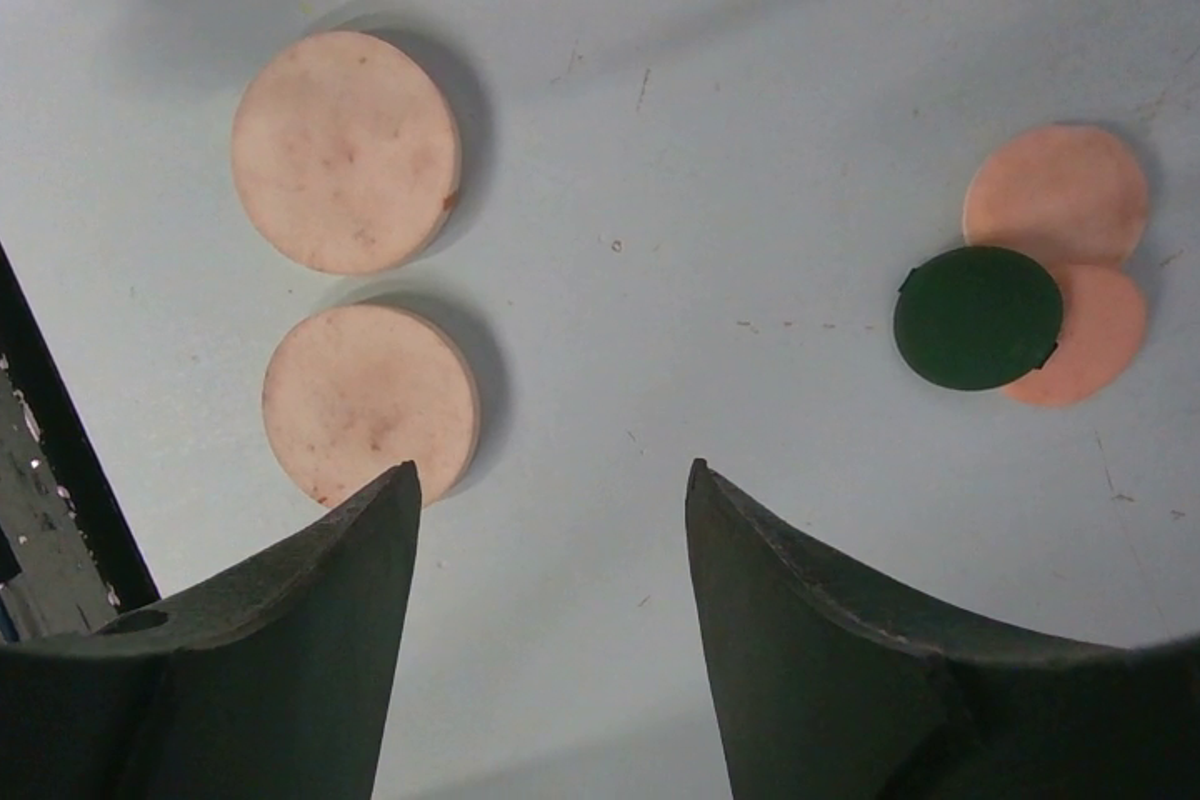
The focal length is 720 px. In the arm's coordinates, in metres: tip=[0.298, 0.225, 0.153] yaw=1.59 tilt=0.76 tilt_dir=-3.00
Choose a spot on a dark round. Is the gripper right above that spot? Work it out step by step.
Dark round: at (980, 299)
Where the gripper would land: (594, 394)
Offset right in the picture ≈ 0.135 m
Offset up in the picture ≈ 0.037 m
Picture right, in the arm's axes = (cos(yaw), sin(yaw)) = (cos(1.59), sin(1.59)) = (-0.019, 1.000)
Picture up, in the arm's axes = (-sin(yaw), cos(yaw)) = (-1.000, -0.019)
Move = offset right * picture right + offset up * picture up = 0.135 * (-0.019, 1.000) + 0.037 * (-1.000, -0.019) = (-0.040, 0.134) m
Target = tip + move = (0.298, 0.225) + (-0.040, 0.134) = (0.258, 0.359) m
Distance to move = sqrt((-0.040)^2 + 0.134^2) = 0.140 m
Lined up (within 0.02 m)? 0.140 >= 0.02, so no
